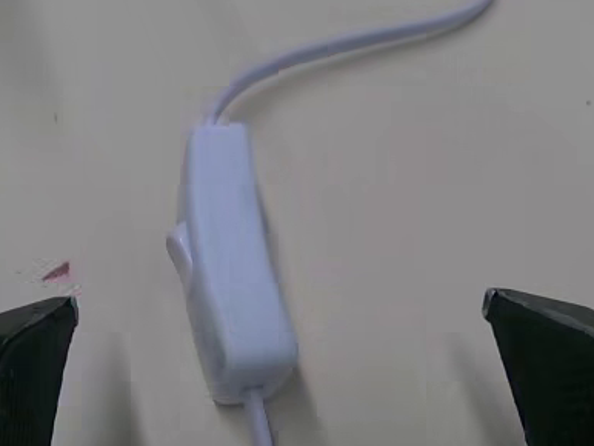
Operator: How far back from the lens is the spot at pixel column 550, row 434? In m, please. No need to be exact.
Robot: Maybe 0.09 metres.
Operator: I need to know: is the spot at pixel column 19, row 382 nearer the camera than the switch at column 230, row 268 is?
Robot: Yes.
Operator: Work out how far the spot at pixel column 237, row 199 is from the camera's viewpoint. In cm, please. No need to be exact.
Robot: The depth is 13 centimetres.
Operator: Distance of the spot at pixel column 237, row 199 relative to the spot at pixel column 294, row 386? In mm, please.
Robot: Estimated: 43 millimetres.
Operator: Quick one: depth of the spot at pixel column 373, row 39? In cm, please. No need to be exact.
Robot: That's 20 centimetres.
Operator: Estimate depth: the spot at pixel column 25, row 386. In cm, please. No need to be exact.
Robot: It's about 7 centimetres away.
